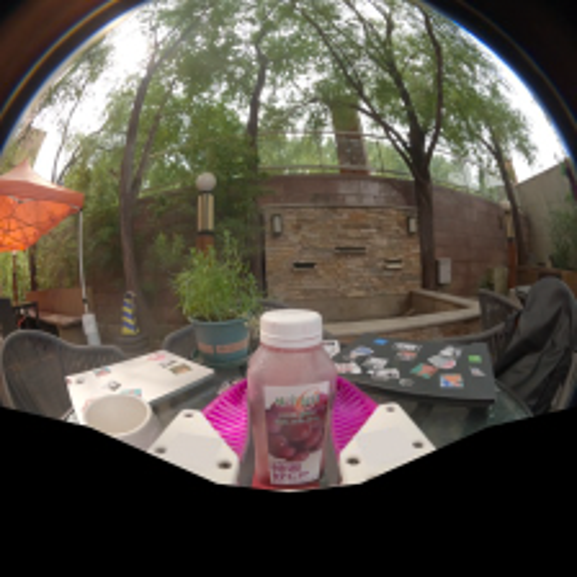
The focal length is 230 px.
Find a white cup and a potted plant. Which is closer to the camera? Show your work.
White cup: pixel (130, 418), depth ~ 17.1 cm
Potted plant: pixel (217, 292), depth ~ 46.7 cm
Comparison: 17.1 < 46.7
Closer to the camera: white cup
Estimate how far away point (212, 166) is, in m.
2.48
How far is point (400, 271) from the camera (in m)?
3.17
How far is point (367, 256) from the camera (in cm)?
310.6
